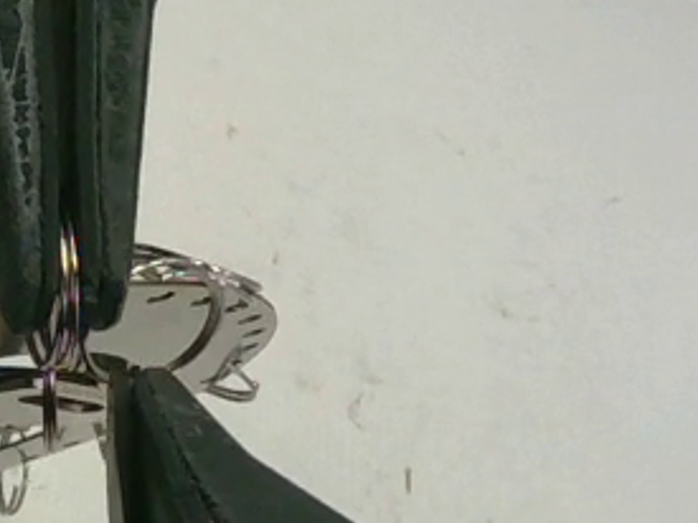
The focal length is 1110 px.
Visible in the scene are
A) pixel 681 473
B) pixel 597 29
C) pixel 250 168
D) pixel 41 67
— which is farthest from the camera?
pixel 597 29

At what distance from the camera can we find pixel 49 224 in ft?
0.421

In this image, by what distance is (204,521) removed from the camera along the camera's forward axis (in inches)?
3.52

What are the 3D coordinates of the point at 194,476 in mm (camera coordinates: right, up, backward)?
(-14, -19, -100)

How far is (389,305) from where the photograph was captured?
594 millimetres

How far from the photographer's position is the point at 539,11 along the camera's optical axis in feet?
2.494

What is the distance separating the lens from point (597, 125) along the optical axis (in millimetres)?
750

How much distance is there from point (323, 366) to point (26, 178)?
435 millimetres

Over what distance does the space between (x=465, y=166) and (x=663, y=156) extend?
172 mm

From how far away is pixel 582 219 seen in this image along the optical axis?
0.707m

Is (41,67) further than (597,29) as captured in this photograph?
No

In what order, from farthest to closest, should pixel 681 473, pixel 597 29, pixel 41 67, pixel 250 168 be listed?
pixel 597 29, pixel 681 473, pixel 250 168, pixel 41 67

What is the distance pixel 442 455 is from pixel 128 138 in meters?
0.468

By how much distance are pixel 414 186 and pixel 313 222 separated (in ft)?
0.254

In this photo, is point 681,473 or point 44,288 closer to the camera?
point 44,288

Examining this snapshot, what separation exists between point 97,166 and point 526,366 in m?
0.527

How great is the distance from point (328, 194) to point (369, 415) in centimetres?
11.8

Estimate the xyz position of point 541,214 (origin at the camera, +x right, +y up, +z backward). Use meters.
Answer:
(0.107, 0.027, -0.690)

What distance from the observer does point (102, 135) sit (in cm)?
12.8

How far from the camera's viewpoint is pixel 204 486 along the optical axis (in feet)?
0.320

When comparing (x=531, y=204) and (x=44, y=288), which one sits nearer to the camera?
(x=44, y=288)

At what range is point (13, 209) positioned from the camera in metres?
0.125

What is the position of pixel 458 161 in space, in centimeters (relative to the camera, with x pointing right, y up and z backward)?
(5.8, 5.7, -66.4)
